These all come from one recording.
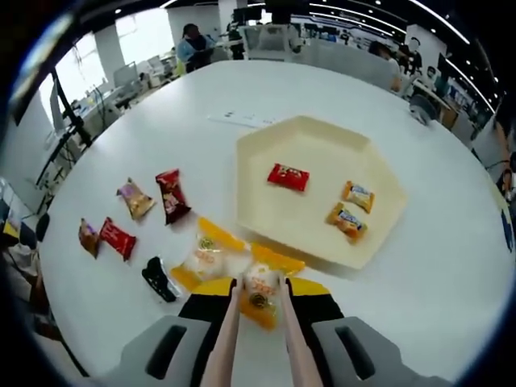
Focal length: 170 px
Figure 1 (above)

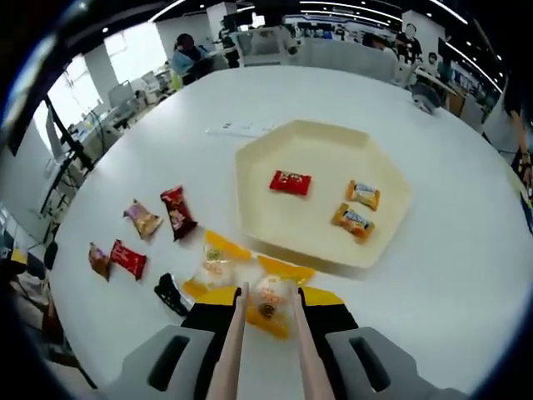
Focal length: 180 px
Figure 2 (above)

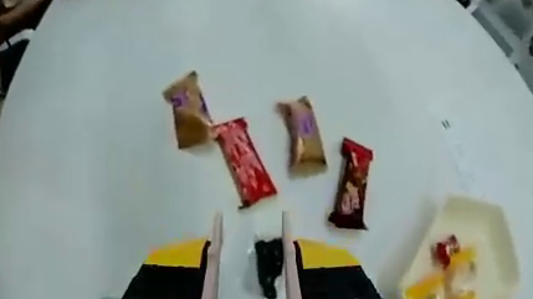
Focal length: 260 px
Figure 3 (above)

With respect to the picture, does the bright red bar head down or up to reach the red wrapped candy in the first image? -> up
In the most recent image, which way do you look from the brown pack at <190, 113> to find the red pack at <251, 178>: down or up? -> down
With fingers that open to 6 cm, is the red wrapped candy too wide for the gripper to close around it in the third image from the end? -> no
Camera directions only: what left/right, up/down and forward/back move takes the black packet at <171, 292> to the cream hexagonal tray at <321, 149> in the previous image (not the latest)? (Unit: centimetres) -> 17.7 cm to the right, 17.1 cm up, 9.2 cm forward
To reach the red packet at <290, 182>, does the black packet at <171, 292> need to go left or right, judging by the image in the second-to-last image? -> right
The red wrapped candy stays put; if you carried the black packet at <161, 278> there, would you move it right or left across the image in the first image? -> right
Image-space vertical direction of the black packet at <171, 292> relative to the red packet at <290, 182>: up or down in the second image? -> down
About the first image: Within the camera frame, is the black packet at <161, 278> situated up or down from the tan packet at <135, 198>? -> down
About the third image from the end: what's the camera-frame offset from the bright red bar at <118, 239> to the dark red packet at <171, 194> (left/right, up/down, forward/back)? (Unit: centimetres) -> 6.9 cm to the right, 5.5 cm up, 3.2 cm forward
